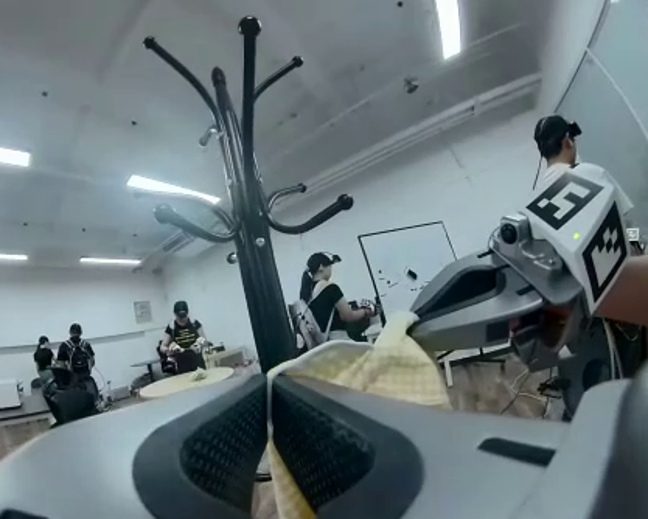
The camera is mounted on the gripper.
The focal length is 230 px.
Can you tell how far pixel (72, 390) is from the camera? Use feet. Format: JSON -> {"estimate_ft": 2.4}
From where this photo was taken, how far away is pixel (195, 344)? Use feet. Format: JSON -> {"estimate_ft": 8.2}
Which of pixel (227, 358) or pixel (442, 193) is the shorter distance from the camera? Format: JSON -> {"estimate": "pixel (442, 193)"}
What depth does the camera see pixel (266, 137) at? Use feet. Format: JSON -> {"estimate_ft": 10.4}
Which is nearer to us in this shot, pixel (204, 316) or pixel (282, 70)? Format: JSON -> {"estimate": "pixel (282, 70)"}
